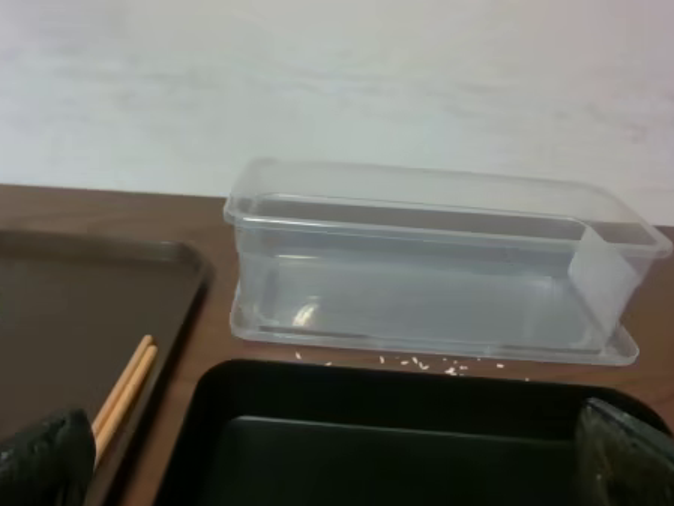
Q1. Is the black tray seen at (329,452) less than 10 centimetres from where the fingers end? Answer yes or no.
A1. no

